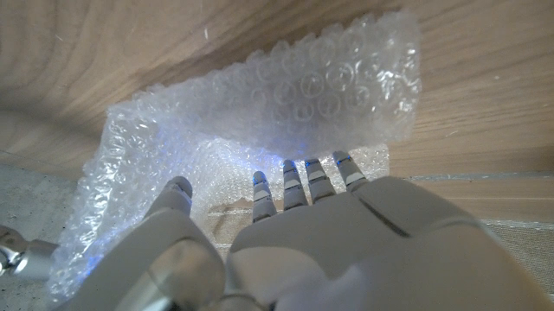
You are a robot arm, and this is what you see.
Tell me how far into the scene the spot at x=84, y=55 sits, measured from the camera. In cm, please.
approx. 10.9 centimeters
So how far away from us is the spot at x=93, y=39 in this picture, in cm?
approx. 9.8 centimeters
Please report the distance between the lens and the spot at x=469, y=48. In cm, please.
approx. 7.8 centimeters
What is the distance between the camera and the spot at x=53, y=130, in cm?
approx. 21.3 centimeters
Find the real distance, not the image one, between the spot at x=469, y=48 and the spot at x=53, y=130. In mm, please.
approx. 350 millimeters
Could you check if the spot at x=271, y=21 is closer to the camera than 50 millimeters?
no
